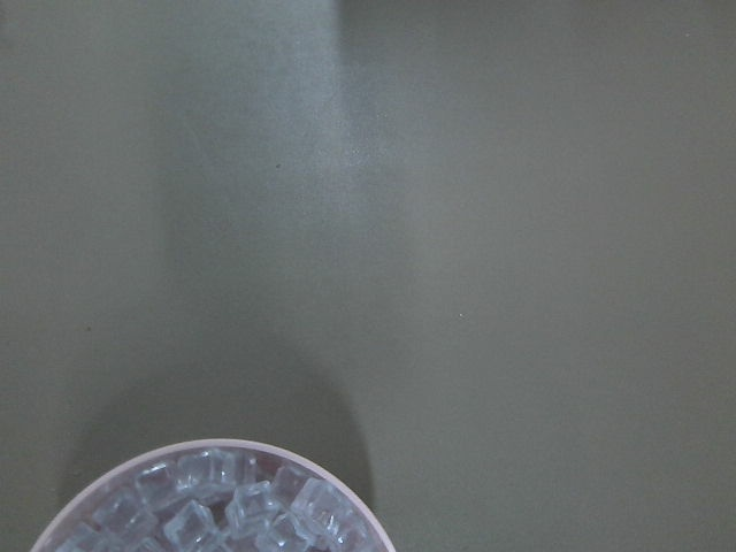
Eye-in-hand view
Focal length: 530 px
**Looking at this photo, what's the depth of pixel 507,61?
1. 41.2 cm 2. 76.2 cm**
1.

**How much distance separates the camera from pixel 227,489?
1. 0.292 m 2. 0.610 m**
1.

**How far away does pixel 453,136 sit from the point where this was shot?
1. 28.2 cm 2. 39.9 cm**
2.

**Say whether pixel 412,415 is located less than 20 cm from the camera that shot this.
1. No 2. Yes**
1.

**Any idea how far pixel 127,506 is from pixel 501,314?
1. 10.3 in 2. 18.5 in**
1.

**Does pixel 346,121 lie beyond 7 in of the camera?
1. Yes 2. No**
1.

